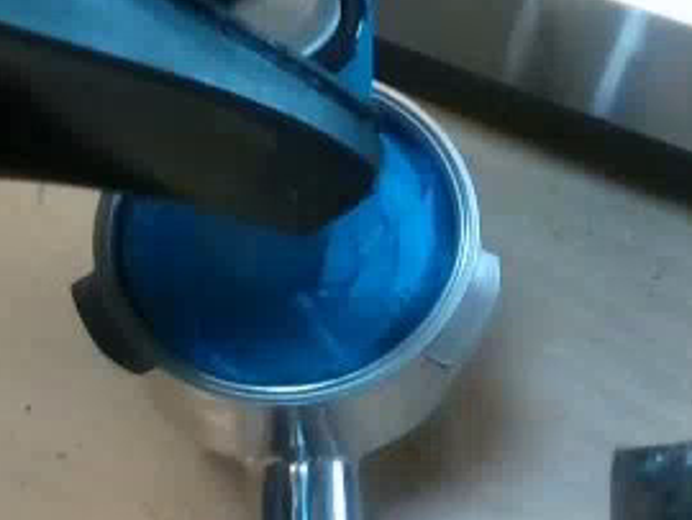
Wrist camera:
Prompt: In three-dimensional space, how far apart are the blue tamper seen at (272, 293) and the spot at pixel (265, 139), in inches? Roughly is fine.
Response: about 2 inches

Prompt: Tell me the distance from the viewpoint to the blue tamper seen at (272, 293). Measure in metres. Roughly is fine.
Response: about 0.23 metres

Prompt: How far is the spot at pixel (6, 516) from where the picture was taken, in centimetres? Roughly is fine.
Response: about 28 centimetres

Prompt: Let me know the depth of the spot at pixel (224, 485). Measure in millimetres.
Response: about 286 millimetres

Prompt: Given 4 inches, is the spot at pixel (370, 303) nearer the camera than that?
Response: no

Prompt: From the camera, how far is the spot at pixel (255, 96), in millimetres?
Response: about 169 millimetres

